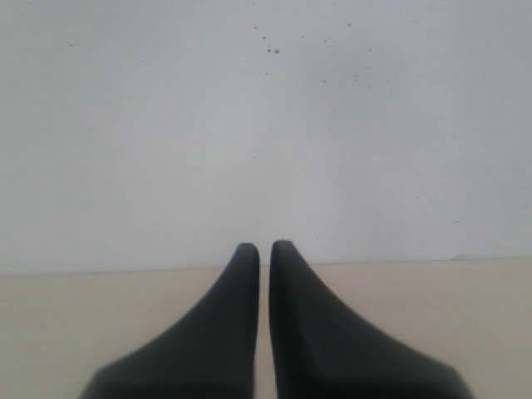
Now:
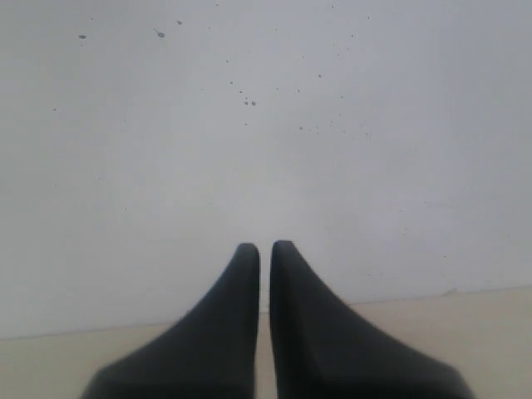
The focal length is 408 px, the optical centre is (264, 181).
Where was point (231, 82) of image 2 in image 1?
[254, 27]
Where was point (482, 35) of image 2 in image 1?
out of view
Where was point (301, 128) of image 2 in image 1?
[323, 81]
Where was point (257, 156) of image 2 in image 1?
[275, 108]
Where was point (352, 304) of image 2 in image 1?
[358, 263]
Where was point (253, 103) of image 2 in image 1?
[277, 51]
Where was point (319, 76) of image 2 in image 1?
[347, 25]
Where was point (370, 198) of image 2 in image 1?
[387, 158]
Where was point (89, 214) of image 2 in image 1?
[103, 155]
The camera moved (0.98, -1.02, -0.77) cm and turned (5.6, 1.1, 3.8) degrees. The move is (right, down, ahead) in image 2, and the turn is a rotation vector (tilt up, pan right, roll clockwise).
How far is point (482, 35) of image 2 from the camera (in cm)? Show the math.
In image 1: out of view, so can't triangulate
Depth by eye ≈ 53.2 cm
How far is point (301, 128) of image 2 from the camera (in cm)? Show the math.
In image 1: (323, 81)
Lens distortion: small
Without the rotation = (323, 81) rotated by (-5.6, -1.1, -3.8) degrees = (309, 119)
Shift in y = 119 − 128 = -9 px, too small to triangulate
Depth by eye ≈ 55.9 cm
